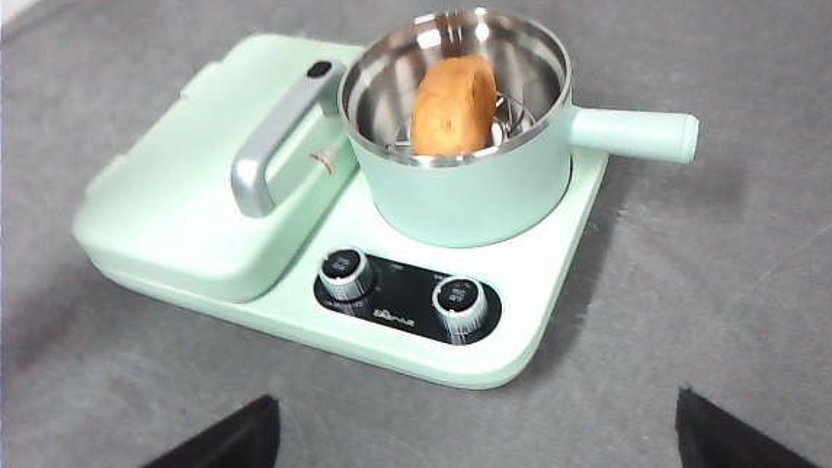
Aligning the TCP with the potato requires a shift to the left.
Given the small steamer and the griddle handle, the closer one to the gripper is the small steamer.
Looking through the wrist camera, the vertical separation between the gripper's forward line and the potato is 1.2cm up.
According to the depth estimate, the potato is 42.3cm from the camera.
